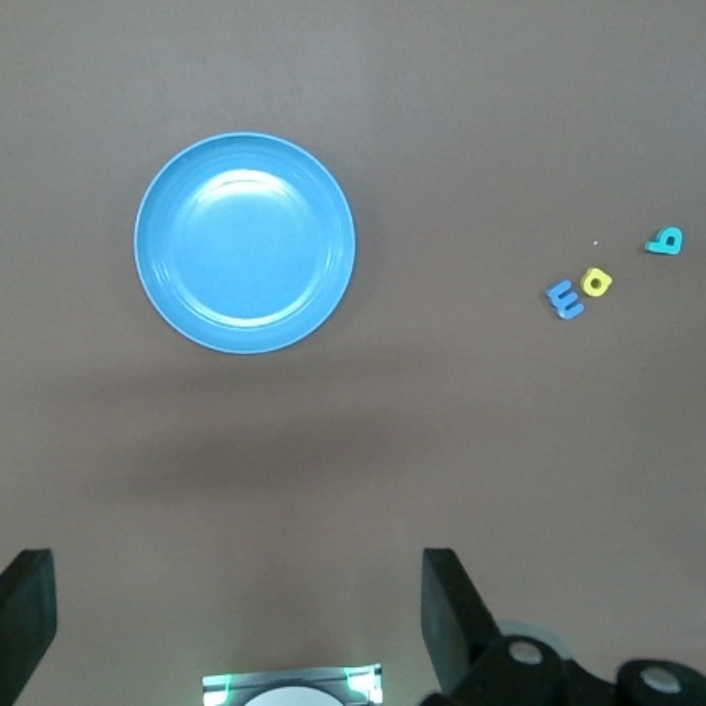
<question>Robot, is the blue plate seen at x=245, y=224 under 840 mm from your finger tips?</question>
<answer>Yes.</answer>
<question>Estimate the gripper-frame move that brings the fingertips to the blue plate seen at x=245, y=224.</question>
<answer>22 mm to the left, then 120 mm up, then 420 mm forward.</answer>
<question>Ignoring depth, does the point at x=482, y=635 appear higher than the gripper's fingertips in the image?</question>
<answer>No.</answer>
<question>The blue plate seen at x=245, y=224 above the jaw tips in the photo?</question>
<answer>Yes.</answer>
